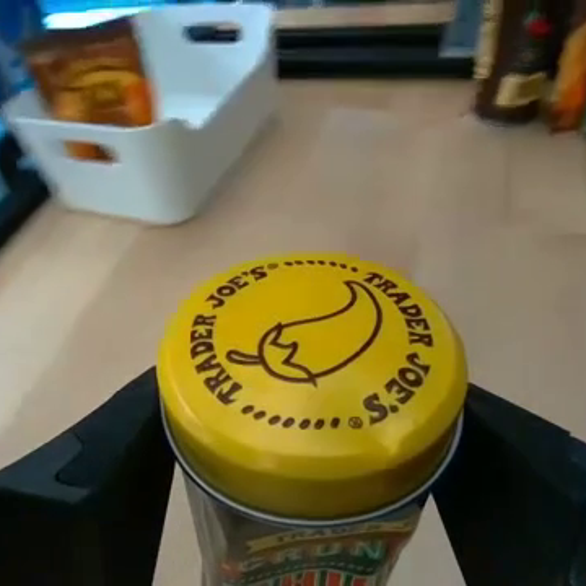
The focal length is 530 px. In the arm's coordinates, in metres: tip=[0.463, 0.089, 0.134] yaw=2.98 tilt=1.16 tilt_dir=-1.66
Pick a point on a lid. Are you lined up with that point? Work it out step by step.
Lid: at (314, 376)
Where the gripper would land if it went straight down: (282, 390)
Error right in the picture ≈ 0.006 m
Error up in the picture ≈ -0.018 m, ignoring height (the point only appears above the landing spot because of the viewpoint)
Picture right, in the arm's axes = (cos(yaw), sin(yaw)) = (cos(2.98), sin(2.98)) = (-0.987, 0.161)
Picture up, in the arm's axes = (-sin(yaw), cos(yaw)) = (-0.161, -0.987)
Move = error right × picture right + error up × picture up = 0.006 × (-0.987, 0.161) + (-0.018) × (-0.161, -0.987) = (-0.003, 0.019) m
Target = tip + move = (0.463, 0.089) + (-0.003, 0.019) = (0.460, 0.108) m
Distance to move = √((-0.003)² + 0.019²) = 0.019 m
Lined up (within 0.02 m)? 0.019 < 0.02, so yes
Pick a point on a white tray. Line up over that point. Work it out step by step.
White tray: at (214, 78)
Where the gripper would land if it went straight down: (282, 390)
Error right in the picture ≈ -0.045 m
Error up in the picture ≈ 0.415 m
Picture right, in the arm's axes = (cos(yaw), sin(yaw)) = (cos(2.98), sin(2.98)) = (-0.987, 0.161)
Picture up, in the arm's axes = (-sin(yaw), cos(yaw)) = (-0.161, -0.987)
Move = error right × picture right + error up × picture up = -0.045 × (-0.987, 0.161) + 0.415 × (-0.161, -0.987) = (-0.022, -0.417) m
Target = tip + move = (0.463, 0.089) + (-0.022, -0.417) = (0.441, -0.328) m
Distance to move = √((-0.022)² + (-0.417)²) = 0.418 m
Already lined up (within 0.02 m)? 0.418 ≥ 0.02, so no
